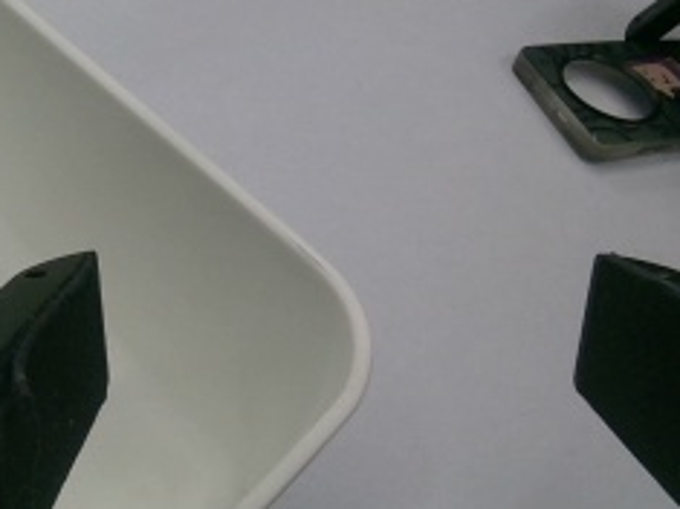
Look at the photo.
the point at <311, 192> z-depth (cm) = 25.8
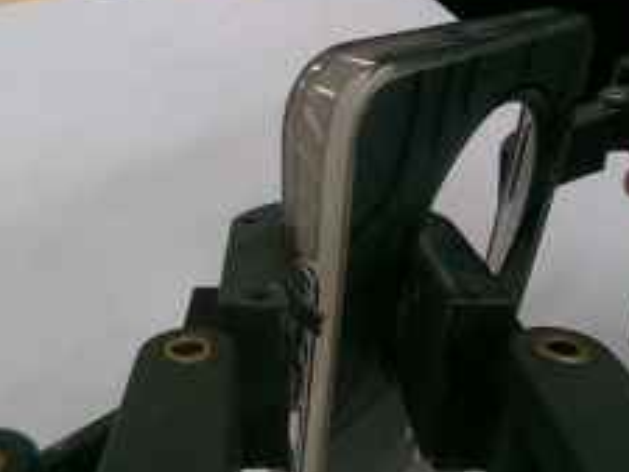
the point at <278, 74> z-depth (cm) = 39.7
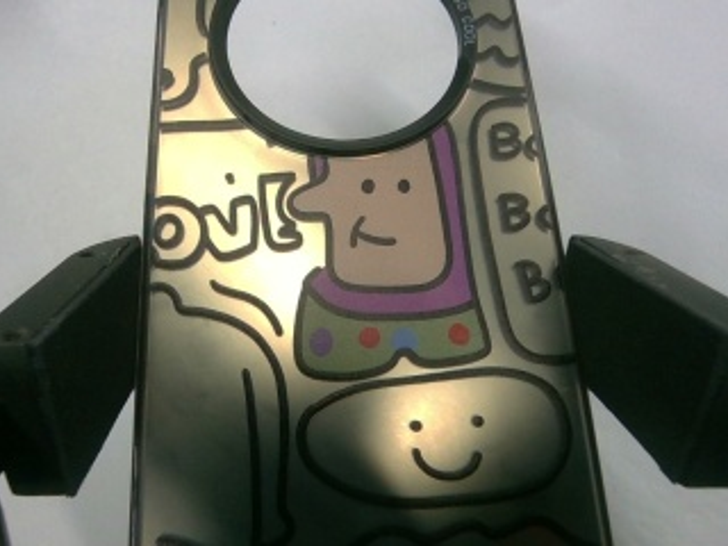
the point at <224, 83> z-depth (cm) = 9.2
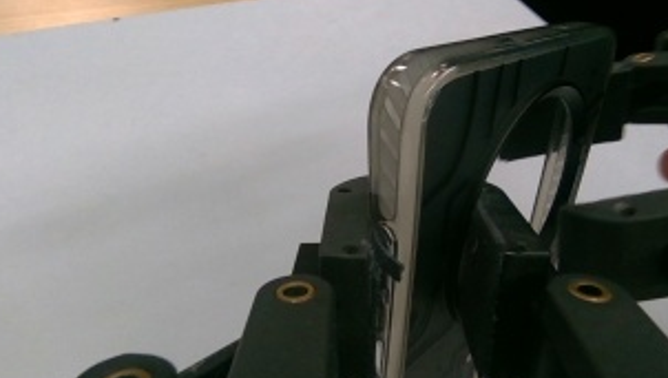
the point at <136, 193> z-depth (cm) = 25.7
